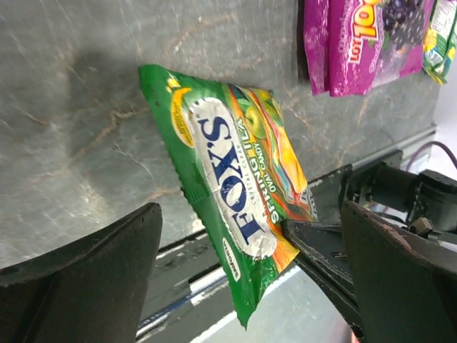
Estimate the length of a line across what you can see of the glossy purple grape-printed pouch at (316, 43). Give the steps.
Actual size ≈ 2.1 cm
Opposite edges: (304, 43), (327, 43)
Size in the image = 327 − 304 = 23 px
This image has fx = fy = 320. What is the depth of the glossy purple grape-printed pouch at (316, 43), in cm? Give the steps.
Distance = focal length × actual size / size in the image = 320 × 2.1 / 23 = 29.2 cm
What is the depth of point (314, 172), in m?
0.387
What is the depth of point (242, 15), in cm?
24.0
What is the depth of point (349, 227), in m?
0.133
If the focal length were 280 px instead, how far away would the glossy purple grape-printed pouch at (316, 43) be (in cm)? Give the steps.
Distance = focal length × actual size / size in the image = 280 × 2.1 / 23 = 25.6 cm
